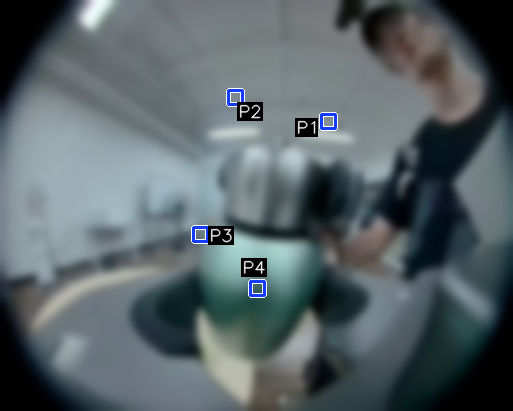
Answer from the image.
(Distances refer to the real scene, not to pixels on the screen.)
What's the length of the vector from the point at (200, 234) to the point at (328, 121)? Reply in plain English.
I'd say 17.0 feet.
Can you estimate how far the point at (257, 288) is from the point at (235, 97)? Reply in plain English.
Around 11.2 feet.
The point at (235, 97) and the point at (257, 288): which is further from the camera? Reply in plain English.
The point at (235, 97) is further.
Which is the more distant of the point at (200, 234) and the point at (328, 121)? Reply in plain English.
My answer is the point at (200, 234).
